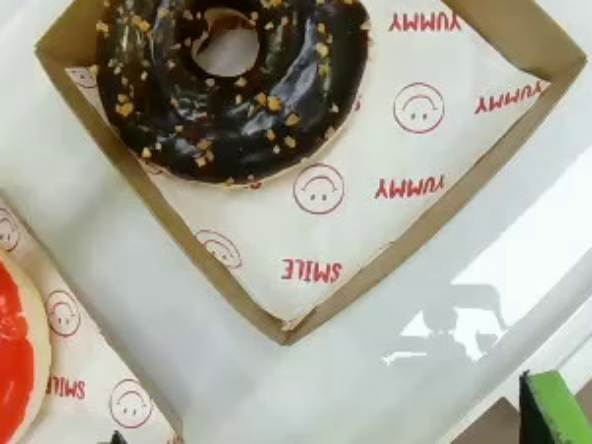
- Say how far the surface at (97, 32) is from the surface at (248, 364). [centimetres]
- 12.9 cm
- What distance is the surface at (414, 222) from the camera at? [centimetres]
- 23.6 cm
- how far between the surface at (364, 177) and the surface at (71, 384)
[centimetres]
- 12.4 cm
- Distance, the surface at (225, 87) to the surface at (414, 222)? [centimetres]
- 7.6 cm
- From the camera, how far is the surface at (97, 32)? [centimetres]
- 24.1 cm
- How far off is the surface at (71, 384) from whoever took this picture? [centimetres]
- 23.7 cm
